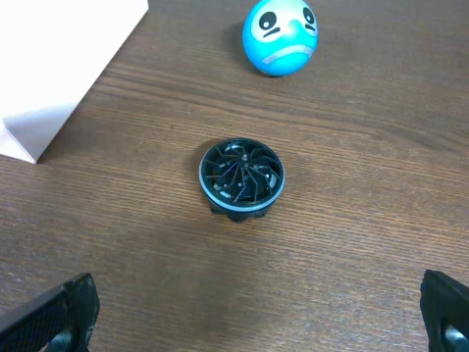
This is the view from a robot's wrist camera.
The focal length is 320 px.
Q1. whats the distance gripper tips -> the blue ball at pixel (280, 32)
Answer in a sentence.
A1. The blue ball at pixel (280, 32) is located 193 mm from the end effector's fingertips.

